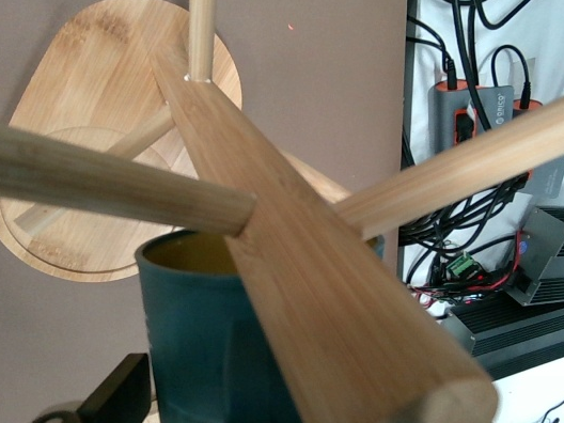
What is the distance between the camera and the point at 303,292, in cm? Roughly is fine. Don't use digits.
Seven centimetres.
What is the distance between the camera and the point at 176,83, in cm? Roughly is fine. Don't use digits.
Nineteen centimetres.
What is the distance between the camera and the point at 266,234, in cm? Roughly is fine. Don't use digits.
Nine centimetres.
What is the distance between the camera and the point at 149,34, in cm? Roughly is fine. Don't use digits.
Twenty-seven centimetres.
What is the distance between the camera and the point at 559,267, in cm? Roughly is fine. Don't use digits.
Fifty centimetres.
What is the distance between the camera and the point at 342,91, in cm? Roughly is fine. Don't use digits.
Thirty-four centimetres.
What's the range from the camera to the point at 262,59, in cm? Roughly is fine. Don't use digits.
Thirty-one centimetres.
